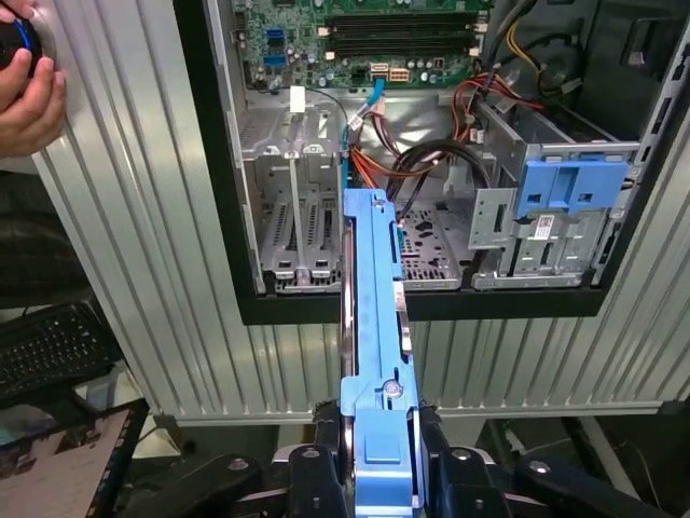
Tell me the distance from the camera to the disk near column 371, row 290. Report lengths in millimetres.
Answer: 175mm
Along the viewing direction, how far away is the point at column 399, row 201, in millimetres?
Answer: 522mm
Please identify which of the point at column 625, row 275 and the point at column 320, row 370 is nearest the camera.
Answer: the point at column 625, row 275
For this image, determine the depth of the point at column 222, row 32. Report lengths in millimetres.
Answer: 285mm
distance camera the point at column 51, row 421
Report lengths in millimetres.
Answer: 936mm
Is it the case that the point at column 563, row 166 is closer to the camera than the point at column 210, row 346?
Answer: yes
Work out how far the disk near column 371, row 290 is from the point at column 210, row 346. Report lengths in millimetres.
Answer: 579mm
